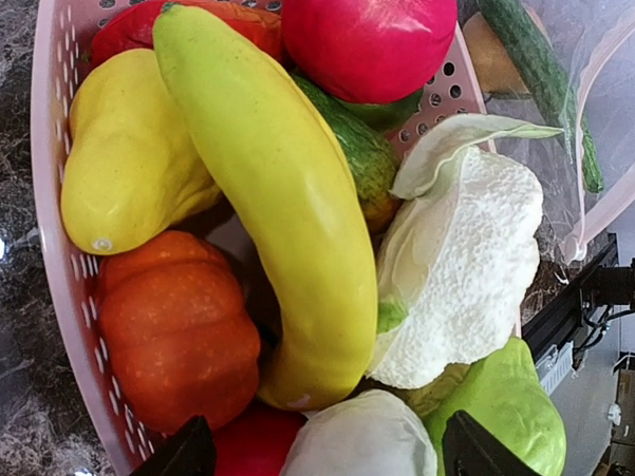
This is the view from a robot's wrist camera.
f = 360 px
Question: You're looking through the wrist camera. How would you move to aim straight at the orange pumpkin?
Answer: Left by 46 millimetres and up by 23 millimetres.

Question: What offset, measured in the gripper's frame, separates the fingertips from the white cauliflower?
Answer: Right by 47 millimetres, up by 34 millimetres and forward by 41 millimetres.

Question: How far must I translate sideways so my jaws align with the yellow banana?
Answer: Left by 13 millimetres.

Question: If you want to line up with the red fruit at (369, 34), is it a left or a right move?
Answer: Right.

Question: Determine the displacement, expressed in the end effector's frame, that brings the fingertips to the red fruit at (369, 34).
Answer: Right by 14 millimetres, up by 108 millimetres and forward by 70 millimetres.

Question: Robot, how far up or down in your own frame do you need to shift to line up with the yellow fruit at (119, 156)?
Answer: Up by 73 millimetres.

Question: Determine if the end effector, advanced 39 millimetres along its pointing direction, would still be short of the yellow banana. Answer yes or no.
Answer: No.

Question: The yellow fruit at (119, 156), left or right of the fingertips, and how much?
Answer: Left by 59 millimetres.

